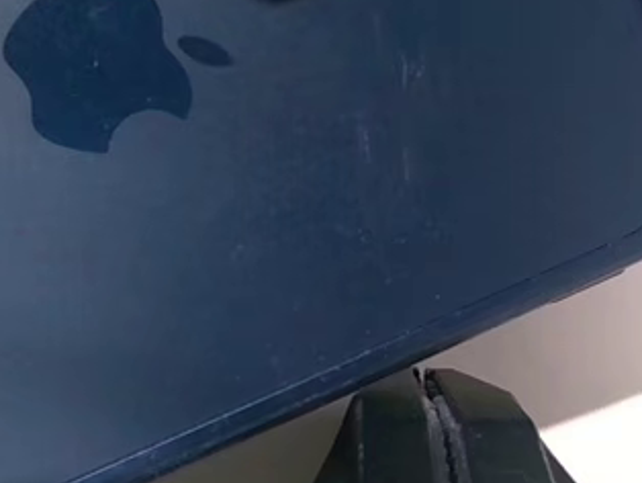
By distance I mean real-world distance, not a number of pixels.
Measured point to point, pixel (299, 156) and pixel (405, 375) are 2.5 centimetres apart.
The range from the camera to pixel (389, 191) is 8.6 centimetres.
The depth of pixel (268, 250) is 8.4 centimetres.
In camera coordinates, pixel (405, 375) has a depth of 8.5 centimetres.
